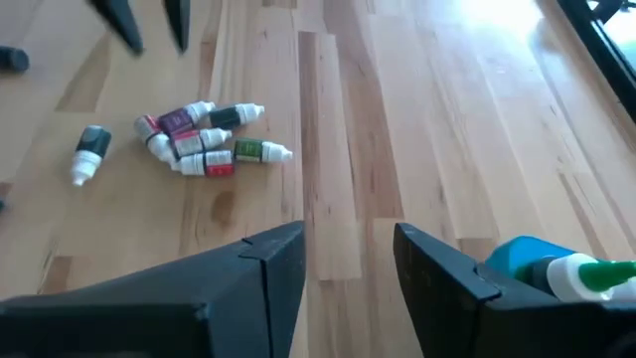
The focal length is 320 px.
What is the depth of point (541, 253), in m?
0.21
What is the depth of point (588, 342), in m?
0.04
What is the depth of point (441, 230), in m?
0.29
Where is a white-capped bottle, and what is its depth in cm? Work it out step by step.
Position in the image: (193, 142)
Endpoints: (174, 147), (230, 132)
Apparent size = sqrt((230 - 174)^2 + (147 - 132)^2) = 58 px
Real size: about 4.8 cm
Distance from the camera = focal length * real size / apparent size = 320 * 4.8 / 58 = 26.5 cm
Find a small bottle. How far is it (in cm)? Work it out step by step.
Position in the image: (93, 143)
Endpoints: (75, 185), (101, 127)
Apparent size = sqrt((101 - 75)^2 + (185 - 127)^2) = 64 px
Real size: about 5.0 cm
Distance from the camera = focal length * real size / apparent size = 320 * 5.0 / 64 = 25.0 cm
